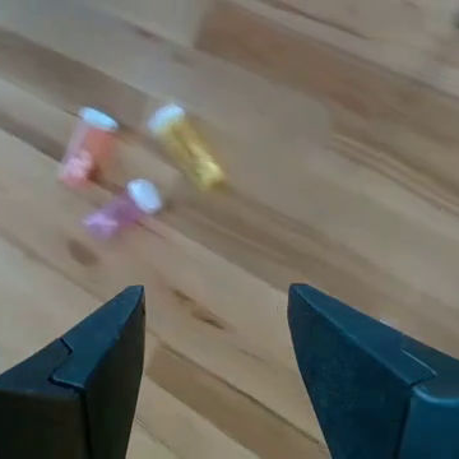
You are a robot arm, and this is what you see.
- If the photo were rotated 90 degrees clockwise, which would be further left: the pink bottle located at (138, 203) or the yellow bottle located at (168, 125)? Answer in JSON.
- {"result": "the pink bottle"}
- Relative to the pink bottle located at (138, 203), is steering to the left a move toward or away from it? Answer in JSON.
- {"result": "toward"}
